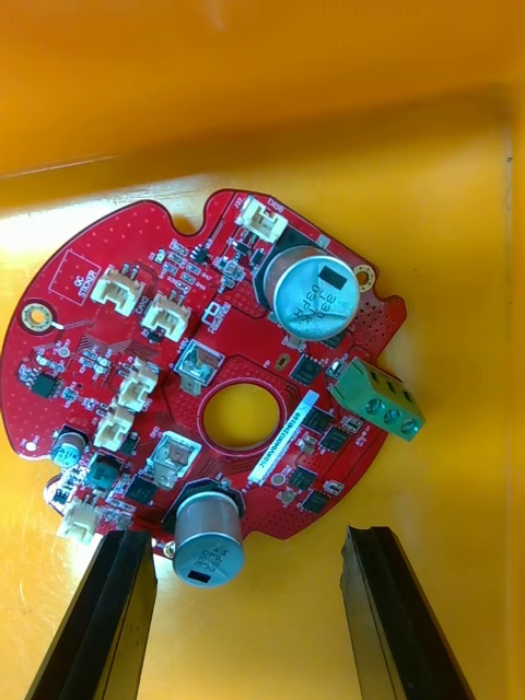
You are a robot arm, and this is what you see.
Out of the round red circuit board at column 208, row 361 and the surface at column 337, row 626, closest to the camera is the round red circuit board at column 208, row 361.
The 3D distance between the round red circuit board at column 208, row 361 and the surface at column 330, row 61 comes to 6.6 cm.
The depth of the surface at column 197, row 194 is 9.6 cm.
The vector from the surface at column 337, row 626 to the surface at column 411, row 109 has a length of 14.1 cm.
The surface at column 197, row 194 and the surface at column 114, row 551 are 8.1 cm apart.
